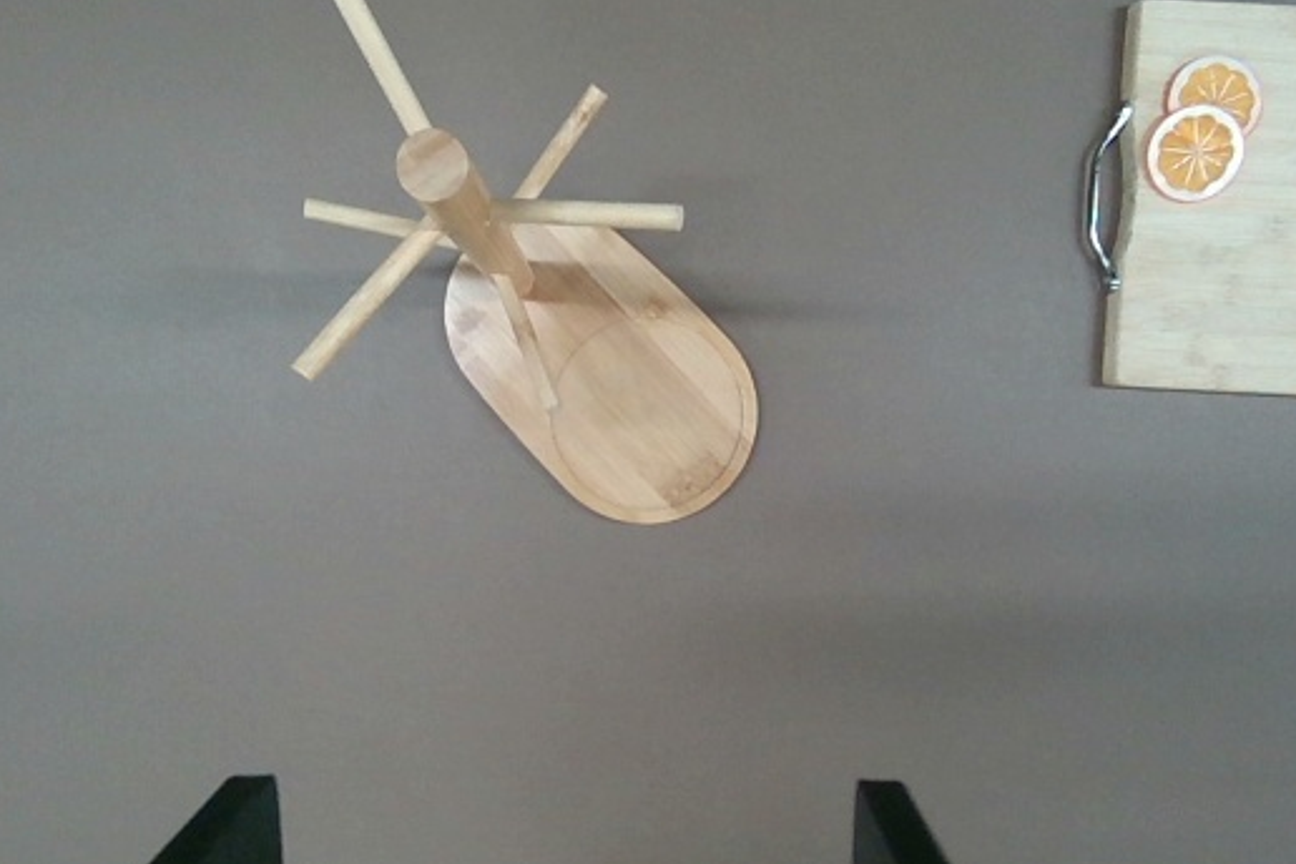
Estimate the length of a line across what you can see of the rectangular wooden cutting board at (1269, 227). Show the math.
Real size ~ 23.8 cm
Endpoints: (1262, 393), (1279, 7)
Size in the image = sqrt((1279 - 1262)**2 + (393 - 7)**2) = 386 px
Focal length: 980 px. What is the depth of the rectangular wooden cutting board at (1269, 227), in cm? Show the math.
Depth = focal length * real size / size in the image = 980 * 23.8 / 386 = 60.4 cm
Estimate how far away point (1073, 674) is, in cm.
63.4
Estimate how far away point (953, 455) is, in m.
0.624
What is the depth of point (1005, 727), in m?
0.635
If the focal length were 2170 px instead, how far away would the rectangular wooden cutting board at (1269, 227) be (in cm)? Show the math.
Depth = focal length * real size / size in the image = 2170 * 23.8 / 386 = 133.8 cm
